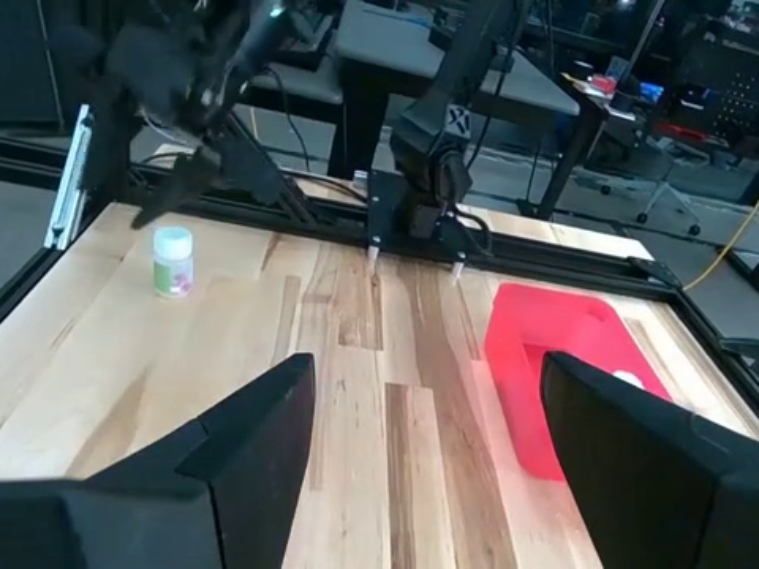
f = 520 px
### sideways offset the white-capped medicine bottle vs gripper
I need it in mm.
194 mm left

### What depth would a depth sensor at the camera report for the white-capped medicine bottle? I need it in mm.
Around 439 mm

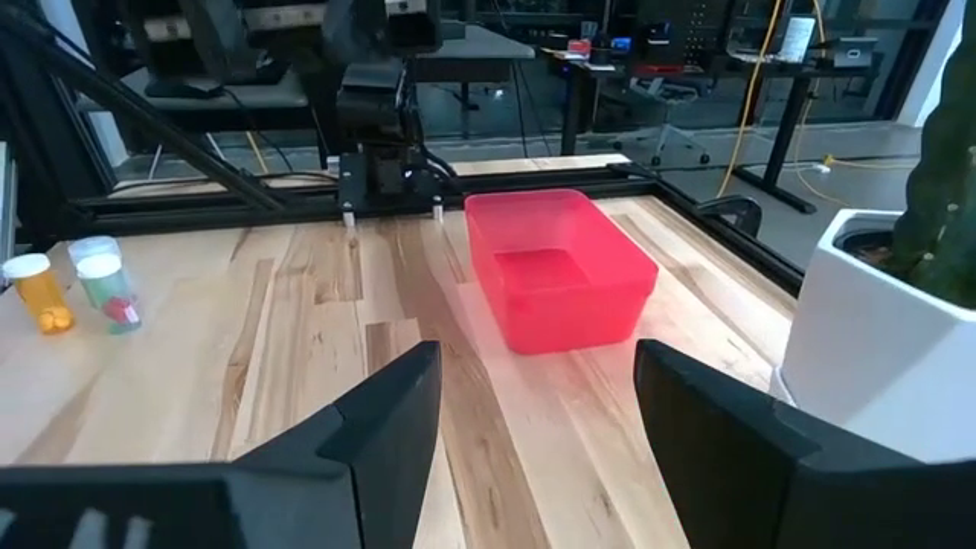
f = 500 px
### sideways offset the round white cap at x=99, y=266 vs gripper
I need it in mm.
317 mm left

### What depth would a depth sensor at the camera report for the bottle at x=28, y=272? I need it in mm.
Around 370 mm

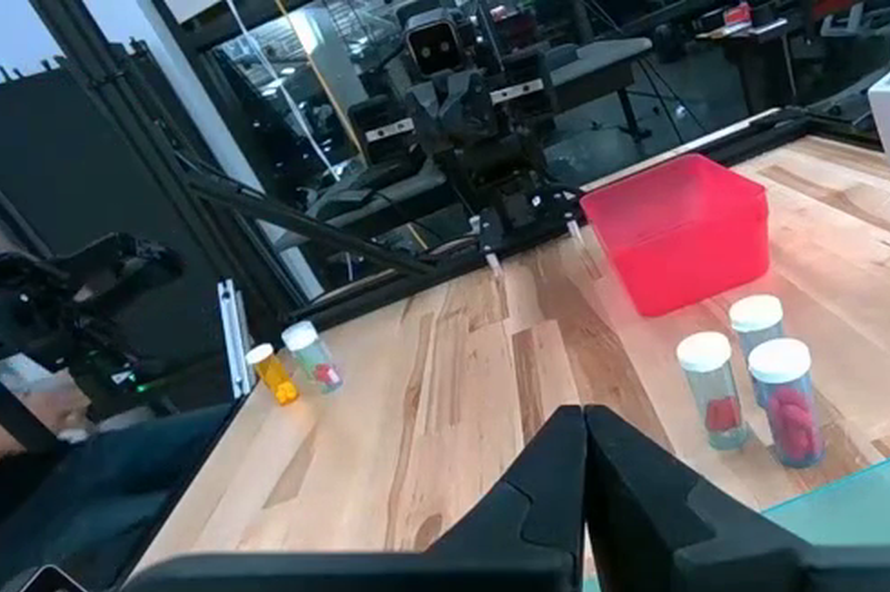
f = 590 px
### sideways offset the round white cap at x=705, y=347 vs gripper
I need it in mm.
76 mm right

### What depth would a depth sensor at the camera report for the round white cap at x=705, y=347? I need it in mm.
Around 300 mm

